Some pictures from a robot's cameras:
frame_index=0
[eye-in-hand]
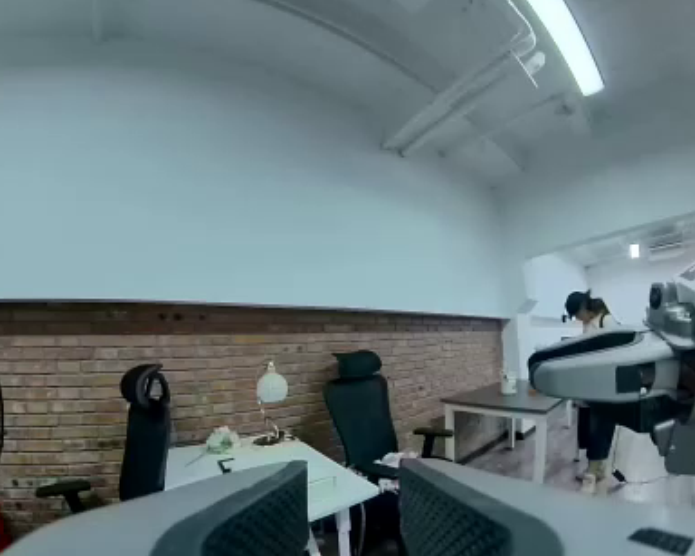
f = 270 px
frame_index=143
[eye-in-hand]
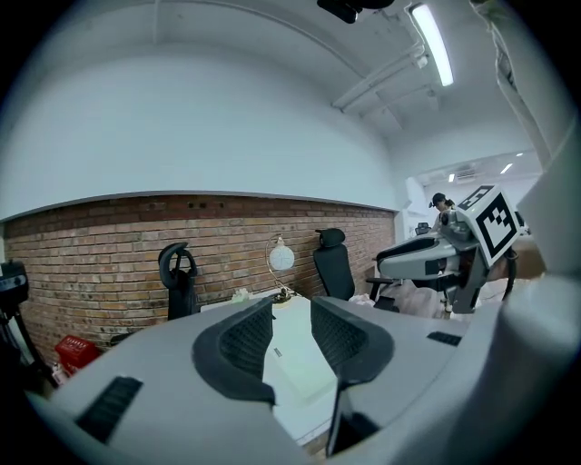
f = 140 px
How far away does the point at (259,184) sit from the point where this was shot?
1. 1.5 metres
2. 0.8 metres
2
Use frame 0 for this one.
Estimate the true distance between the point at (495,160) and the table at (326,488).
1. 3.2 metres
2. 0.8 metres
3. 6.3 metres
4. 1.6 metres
1
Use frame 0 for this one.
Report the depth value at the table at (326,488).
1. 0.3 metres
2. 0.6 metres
2
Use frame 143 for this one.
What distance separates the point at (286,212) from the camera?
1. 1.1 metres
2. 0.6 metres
1
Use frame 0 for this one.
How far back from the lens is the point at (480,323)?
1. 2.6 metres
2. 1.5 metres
1
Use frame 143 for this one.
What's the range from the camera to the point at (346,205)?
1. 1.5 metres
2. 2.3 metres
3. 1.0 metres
1
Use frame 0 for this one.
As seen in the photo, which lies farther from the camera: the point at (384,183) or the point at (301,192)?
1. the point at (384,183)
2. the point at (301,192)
1
